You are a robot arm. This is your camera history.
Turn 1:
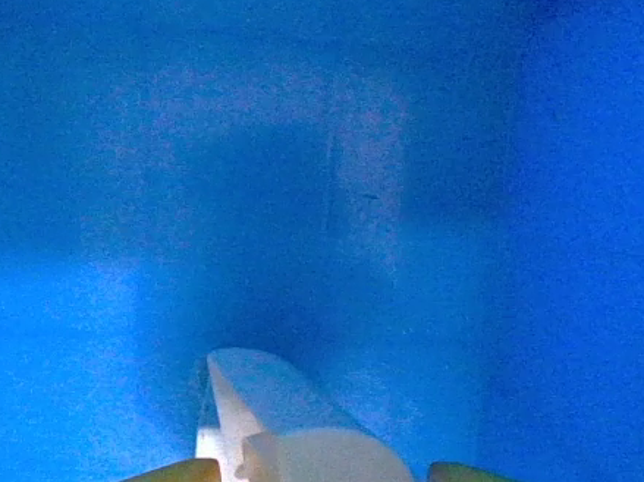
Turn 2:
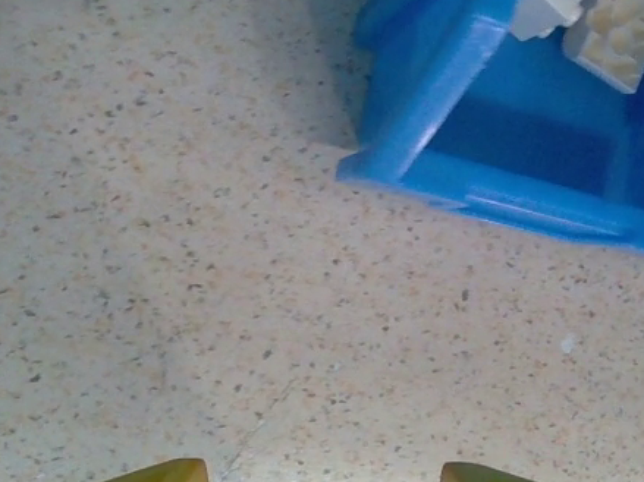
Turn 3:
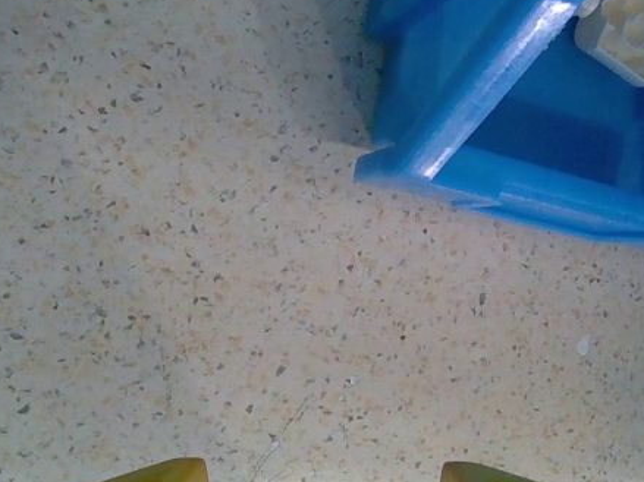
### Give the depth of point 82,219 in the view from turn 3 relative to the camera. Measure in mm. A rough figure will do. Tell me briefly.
Looks like 197 millimeters.

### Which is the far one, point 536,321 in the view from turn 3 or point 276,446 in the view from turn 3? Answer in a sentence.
Point 536,321 in the view from turn 3 lies farther out.

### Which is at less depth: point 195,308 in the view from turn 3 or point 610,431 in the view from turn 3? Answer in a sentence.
Point 195,308 in the view from turn 3 is in front.

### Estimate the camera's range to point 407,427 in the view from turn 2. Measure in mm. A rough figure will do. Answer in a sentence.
It's 259 millimeters away.

